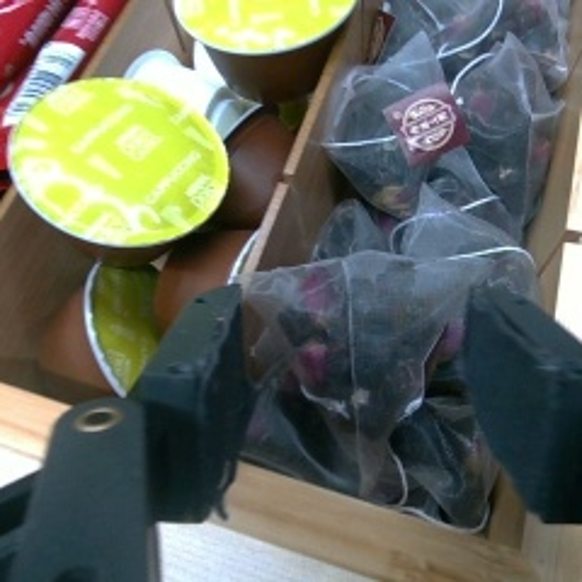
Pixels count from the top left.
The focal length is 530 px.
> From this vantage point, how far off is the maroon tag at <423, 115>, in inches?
Approx. 6.1 in.
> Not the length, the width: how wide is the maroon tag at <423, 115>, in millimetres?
Approx. 19 mm.
